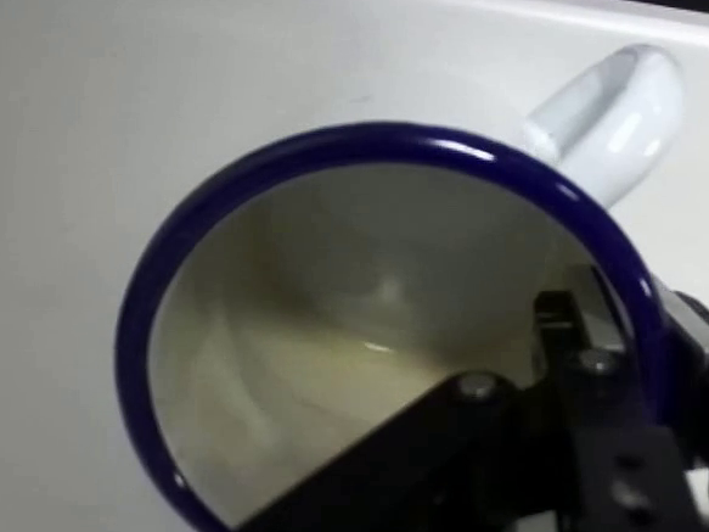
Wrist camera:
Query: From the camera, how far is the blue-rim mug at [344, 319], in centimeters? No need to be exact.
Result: I'd estimate 20 cm.
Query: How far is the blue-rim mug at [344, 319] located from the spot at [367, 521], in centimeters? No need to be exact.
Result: They're about 11 cm apart.
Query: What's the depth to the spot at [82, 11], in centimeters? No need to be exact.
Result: Around 21 cm.
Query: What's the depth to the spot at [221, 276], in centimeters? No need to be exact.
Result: 18 cm from the camera.
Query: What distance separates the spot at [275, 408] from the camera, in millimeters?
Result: It's 195 mm away.
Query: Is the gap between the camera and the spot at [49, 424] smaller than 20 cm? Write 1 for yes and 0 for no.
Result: 0
